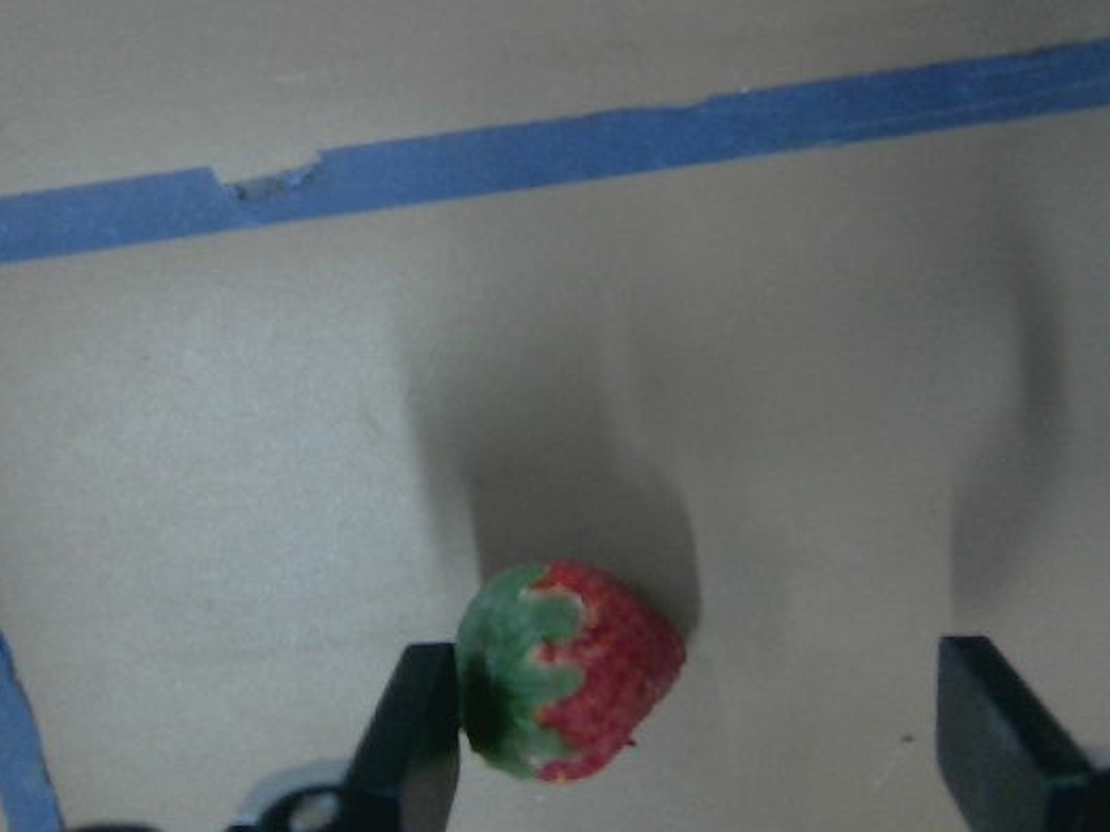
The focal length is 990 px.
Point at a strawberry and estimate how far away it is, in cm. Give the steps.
Location: (565, 661)
Opposite edges: (488, 761), (614, 582)
Size in pixels = sqrt((614 - 488)^2 + (761 - 582)^2) = 219 px
Real size ≈ 3.1 cm
Depth = focal length * real size / size in pixels = 990 * 3.1 / 219 = 14.0 cm
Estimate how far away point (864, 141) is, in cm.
15.1
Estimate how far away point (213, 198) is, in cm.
14.9
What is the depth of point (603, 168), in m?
0.150
